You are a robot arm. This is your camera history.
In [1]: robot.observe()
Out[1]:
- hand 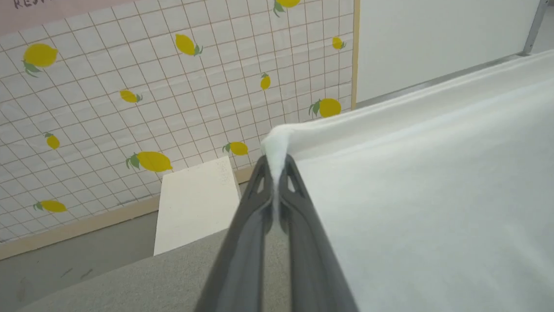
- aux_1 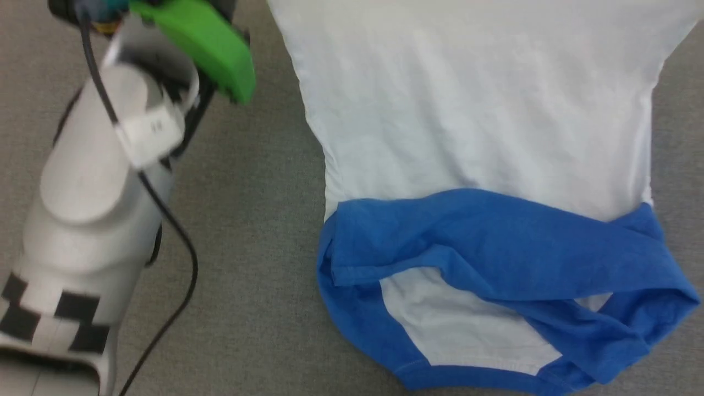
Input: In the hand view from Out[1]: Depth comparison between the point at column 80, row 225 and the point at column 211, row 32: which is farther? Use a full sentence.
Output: Ranking the point at column 80, row 225 and the point at column 211, row 32 by depth, the farther comes out as the point at column 80, row 225.
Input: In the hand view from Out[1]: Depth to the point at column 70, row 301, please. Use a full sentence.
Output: The z-distance from the camera to the point at column 70, row 301 is 10.8 inches.
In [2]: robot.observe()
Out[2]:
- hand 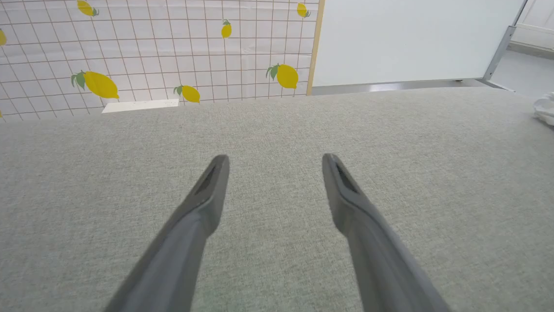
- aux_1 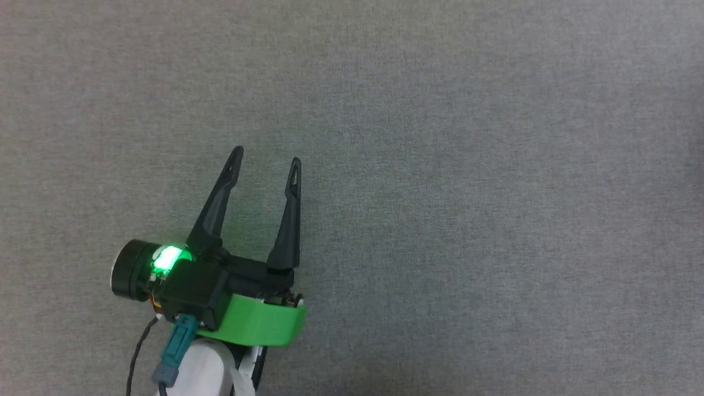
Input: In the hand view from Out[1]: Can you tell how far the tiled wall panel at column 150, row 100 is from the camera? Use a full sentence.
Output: The z-distance from the camera to the tiled wall panel at column 150, row 100 is 24.6 inches.
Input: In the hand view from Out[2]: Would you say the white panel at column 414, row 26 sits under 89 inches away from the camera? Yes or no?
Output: yes
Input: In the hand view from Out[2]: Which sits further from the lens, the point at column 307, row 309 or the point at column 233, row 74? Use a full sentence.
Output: Of the point at column 233, row 74 and the point at column 307, row 309, the more remote from the camera is the point at column 233, row 74.
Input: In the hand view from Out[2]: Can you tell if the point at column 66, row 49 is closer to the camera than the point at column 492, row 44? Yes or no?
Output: yes
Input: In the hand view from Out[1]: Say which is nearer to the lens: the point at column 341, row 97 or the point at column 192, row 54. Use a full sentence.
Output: From the camera's viewpoint, the closer of the point at column 341, row 97 and the point at column 192, row 54 is the point at column 192, row 54.
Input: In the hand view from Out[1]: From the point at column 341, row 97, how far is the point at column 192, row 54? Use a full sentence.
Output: From the point at column 341, row 97 to the point at column 192, row 54 it is 19.5 inches.
